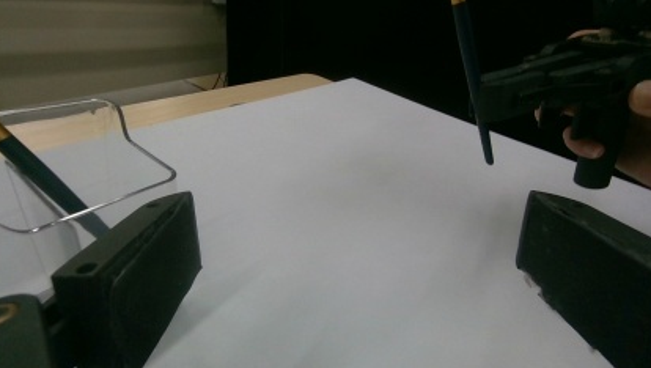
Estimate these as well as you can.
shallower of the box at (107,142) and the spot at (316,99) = box at (107,142)
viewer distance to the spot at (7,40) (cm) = 104.8
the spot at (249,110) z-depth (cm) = 42.7
